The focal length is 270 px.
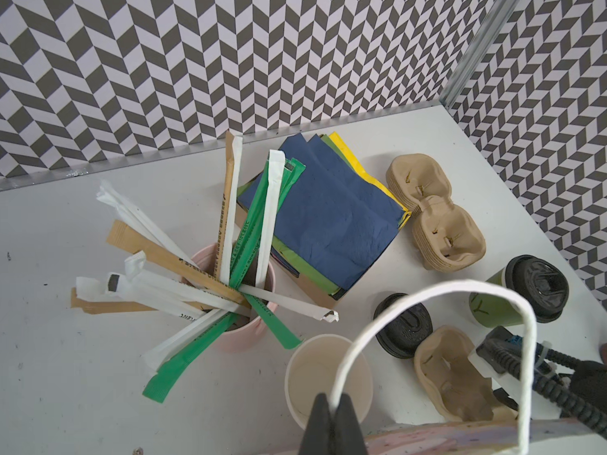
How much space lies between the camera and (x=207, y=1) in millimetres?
370

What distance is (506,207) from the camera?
23.52 inches

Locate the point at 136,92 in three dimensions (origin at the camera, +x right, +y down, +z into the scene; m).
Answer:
(-0.231, -0.174, 0.410)

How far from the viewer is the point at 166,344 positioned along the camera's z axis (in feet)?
0.67

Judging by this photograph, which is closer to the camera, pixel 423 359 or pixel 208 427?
pixel 208 427

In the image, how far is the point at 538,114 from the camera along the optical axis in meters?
0.57

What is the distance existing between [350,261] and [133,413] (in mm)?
312

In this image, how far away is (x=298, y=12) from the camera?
0.43 meters

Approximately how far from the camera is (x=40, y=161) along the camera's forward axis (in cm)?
42.5

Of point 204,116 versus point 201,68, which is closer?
point 201,68

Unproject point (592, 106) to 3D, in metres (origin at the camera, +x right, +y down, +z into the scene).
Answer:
(0.539, -0.213, 0.495)

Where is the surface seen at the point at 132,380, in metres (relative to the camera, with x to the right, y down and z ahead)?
(-0.200, 0.170, 0.325)

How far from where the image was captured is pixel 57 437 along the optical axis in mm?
292

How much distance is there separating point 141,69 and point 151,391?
0.38 metres

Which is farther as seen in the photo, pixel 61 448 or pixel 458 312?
pixel 458 312

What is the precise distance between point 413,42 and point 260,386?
0.65 m

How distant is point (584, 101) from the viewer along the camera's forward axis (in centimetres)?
50.4

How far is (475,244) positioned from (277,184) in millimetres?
359

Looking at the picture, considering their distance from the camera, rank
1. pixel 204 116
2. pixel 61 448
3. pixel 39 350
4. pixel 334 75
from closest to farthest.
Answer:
pixel 61 448 < pixel 39 350 < pixel 204 116 < pixel 334 75

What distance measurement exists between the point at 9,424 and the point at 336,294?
0.38 m

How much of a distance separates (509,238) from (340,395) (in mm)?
631

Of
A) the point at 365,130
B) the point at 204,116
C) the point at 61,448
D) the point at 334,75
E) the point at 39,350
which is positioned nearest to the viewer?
the point at 61,448

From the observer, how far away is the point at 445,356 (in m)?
0.39
